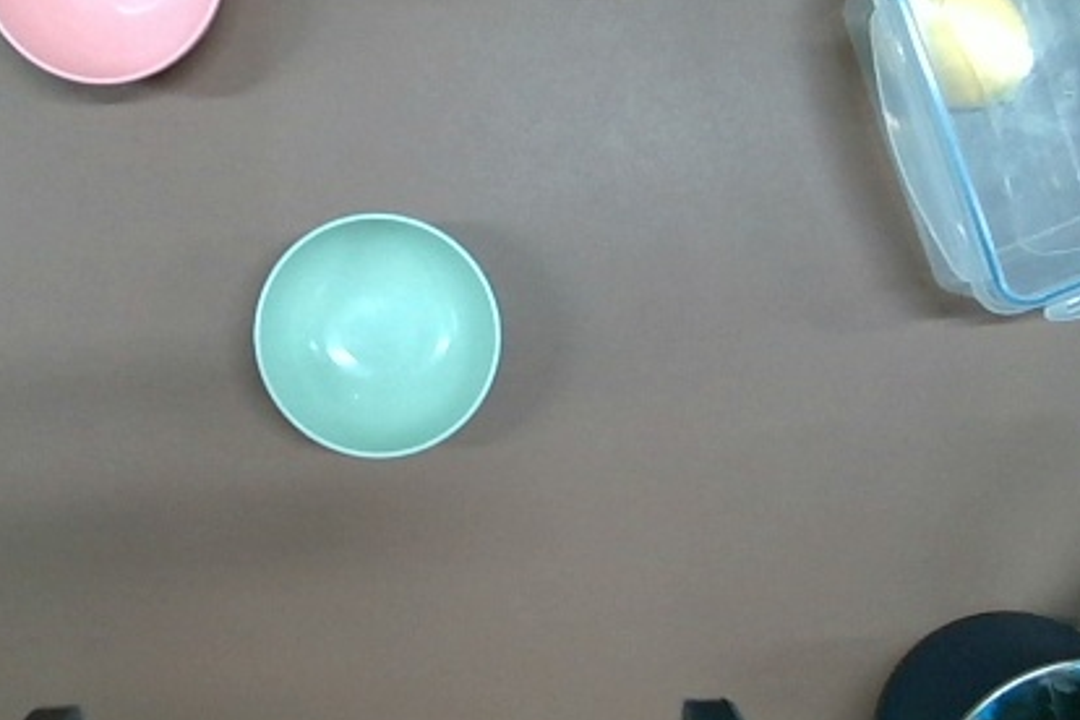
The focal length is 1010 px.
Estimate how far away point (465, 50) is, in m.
0.584
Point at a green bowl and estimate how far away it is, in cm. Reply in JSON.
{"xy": [376, 332], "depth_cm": 60.4}
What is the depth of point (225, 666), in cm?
63.6
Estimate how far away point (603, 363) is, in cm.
61.0
